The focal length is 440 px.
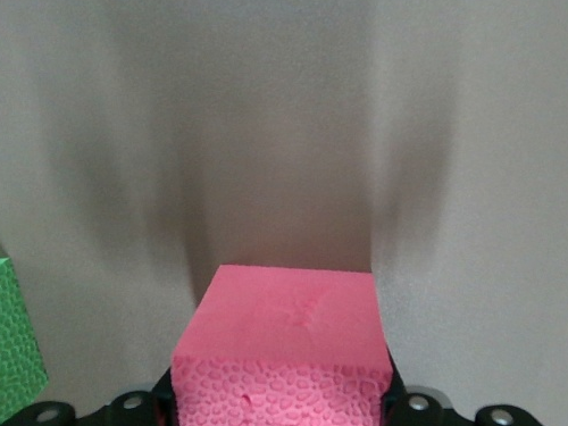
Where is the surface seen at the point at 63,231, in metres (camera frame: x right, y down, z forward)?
(-0.083, 0.007, 0.171)

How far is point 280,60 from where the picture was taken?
14.7 cm

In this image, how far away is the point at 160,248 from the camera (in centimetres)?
17.1

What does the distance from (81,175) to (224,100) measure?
0.060m

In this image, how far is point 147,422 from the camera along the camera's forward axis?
106mm

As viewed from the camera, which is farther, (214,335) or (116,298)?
(116,298)

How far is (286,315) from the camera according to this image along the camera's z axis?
0.441ft

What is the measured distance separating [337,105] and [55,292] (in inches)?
5.20

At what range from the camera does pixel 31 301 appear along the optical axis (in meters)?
0.182

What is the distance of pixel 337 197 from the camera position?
161mm

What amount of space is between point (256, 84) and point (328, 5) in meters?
0.035

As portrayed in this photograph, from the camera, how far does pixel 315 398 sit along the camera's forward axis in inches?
4.55

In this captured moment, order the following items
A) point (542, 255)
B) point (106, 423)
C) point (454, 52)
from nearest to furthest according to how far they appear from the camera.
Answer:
point (106, 423) → point (454, 52) → point (542, 255)

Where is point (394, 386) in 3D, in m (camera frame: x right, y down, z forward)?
(0.031, 0.049, 0.122)

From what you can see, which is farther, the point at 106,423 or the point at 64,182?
the point at 64,182

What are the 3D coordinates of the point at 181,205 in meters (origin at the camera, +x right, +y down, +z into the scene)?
(-0.038, -0.003, 0.165)

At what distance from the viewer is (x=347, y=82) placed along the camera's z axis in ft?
0.486

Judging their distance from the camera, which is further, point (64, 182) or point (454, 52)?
point (64, 182)

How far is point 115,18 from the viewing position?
0.480ft

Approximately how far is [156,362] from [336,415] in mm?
99

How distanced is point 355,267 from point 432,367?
0.058m

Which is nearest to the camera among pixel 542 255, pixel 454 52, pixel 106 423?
pixel 106 423

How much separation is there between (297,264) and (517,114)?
96 millimetres
